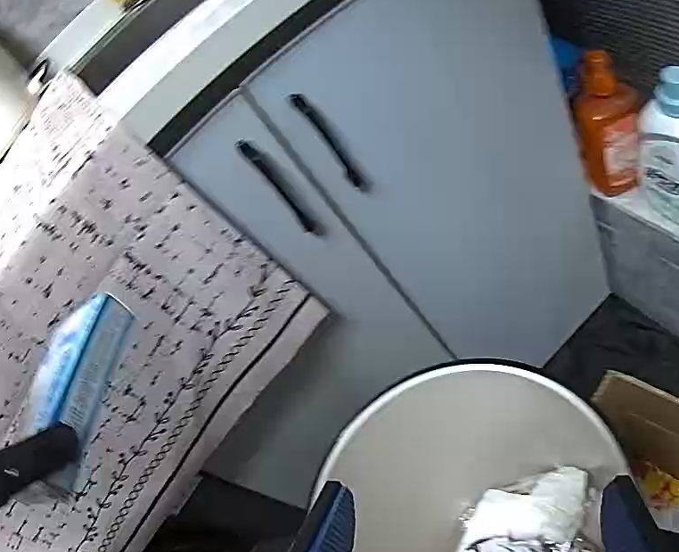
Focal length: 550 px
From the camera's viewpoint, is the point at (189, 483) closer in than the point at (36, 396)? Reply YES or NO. NO
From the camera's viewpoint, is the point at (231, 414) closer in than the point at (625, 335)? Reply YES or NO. YES
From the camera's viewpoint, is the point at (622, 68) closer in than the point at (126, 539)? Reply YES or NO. NO
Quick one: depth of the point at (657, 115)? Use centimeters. around 58.0 centimetres
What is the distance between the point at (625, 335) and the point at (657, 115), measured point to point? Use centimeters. around 51.0 centimetres
